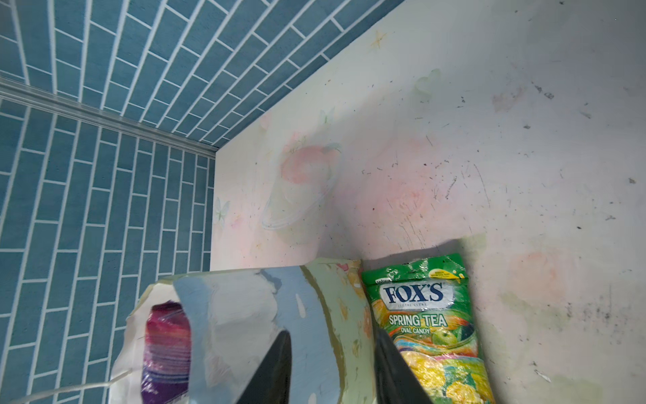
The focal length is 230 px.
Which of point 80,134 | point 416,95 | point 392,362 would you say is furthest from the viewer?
point 80,134

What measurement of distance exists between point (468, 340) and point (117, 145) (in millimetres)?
917

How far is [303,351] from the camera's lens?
18.6 centimetres

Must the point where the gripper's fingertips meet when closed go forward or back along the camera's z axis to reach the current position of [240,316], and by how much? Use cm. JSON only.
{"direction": "forward", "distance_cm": 5.8}

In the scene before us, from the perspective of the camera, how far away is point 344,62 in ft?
1.43

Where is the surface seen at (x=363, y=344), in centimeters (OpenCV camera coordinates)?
(4.0, 14.4, 26.3)

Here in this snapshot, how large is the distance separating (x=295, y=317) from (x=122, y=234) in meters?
0.71

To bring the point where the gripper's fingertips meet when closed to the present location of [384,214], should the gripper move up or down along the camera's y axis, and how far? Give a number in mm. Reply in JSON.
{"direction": "up", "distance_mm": 46}

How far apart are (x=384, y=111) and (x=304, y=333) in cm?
32.1

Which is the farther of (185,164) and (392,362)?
(185,164)

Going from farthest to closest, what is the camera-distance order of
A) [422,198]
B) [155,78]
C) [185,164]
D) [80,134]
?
1. [185,164]
2. [80,134]
3. [155,78]
4. [422,198]

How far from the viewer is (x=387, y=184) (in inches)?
13.68

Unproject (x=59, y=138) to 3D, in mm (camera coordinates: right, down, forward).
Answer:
(-679, -174, 573)

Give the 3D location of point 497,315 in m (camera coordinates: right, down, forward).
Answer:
(0.180, 0.103, 0.242)

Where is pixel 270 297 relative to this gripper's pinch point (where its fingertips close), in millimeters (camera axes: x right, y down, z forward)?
(-45, 13, 86)

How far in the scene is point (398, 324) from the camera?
283 mm

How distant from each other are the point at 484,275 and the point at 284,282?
0.22 metres

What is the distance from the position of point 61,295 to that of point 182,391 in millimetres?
651

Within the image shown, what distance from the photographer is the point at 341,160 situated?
414mm

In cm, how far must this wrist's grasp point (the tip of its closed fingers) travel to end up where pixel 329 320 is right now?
14.1

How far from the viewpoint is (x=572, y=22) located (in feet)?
0.76

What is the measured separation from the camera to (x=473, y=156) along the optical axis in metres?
0.28

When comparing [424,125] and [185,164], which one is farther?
[185,164]

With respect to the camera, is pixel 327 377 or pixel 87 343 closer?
pixel 327 377

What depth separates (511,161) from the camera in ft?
0.82

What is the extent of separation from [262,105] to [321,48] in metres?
0.24

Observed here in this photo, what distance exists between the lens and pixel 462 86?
292mm
